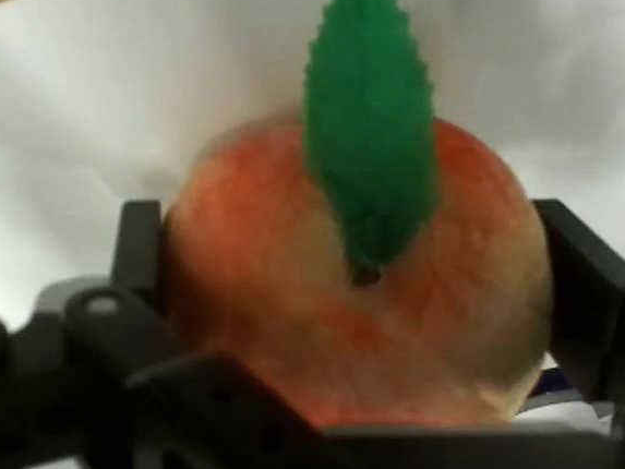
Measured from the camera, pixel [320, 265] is thirteen centimetres away.
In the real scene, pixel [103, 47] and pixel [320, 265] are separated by six centimetres, point to point.
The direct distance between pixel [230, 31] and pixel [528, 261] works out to six centimetres.
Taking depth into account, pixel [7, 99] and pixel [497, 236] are nine centimetres apart.
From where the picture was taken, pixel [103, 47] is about fourteen centimetres away.
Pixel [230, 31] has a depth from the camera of fourteen centimetres.
